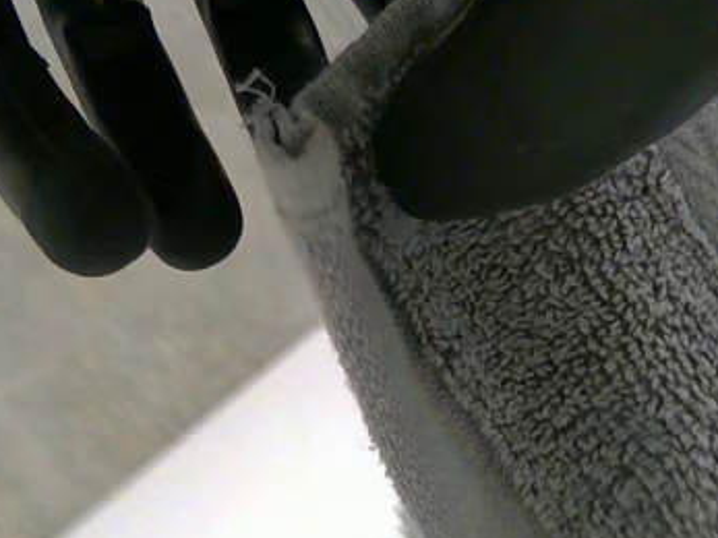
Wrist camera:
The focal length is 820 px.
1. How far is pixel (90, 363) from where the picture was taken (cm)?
63.3
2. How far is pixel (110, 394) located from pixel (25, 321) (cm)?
8.8
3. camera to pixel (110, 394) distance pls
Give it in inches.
25.3
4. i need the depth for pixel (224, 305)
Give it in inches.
26.4
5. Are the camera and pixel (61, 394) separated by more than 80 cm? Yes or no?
no
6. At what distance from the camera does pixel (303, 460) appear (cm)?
52.9
